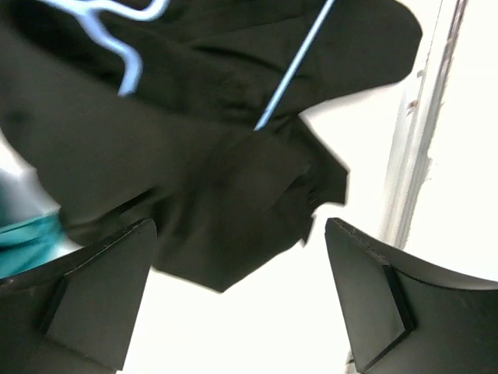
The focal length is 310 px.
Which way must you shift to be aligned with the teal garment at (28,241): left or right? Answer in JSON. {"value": "left"}
